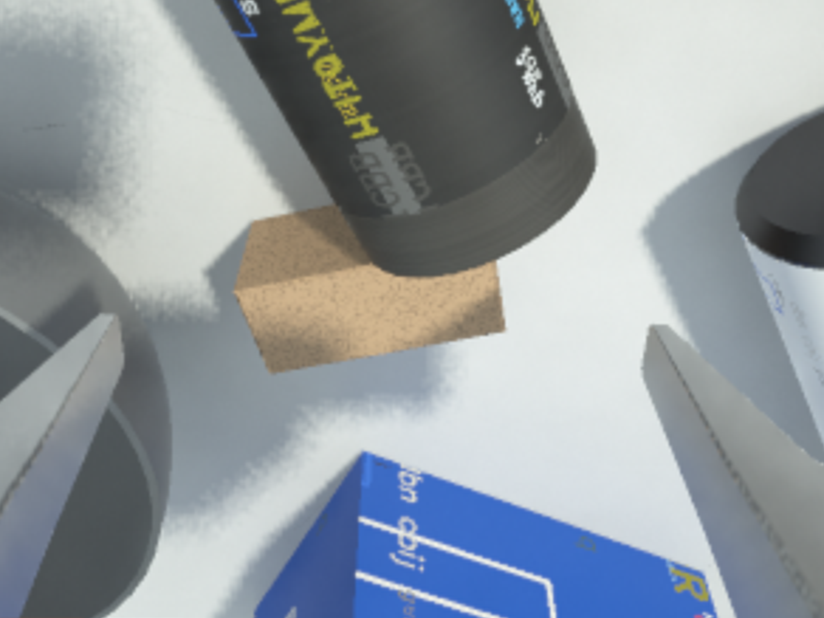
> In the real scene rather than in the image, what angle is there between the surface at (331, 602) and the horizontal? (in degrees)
90
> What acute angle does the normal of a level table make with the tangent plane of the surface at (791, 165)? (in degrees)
0
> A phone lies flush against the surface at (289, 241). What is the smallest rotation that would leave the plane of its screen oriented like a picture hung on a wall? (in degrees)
0
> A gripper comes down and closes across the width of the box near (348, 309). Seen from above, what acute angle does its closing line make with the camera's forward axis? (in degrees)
13
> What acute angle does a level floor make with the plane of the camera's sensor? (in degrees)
38
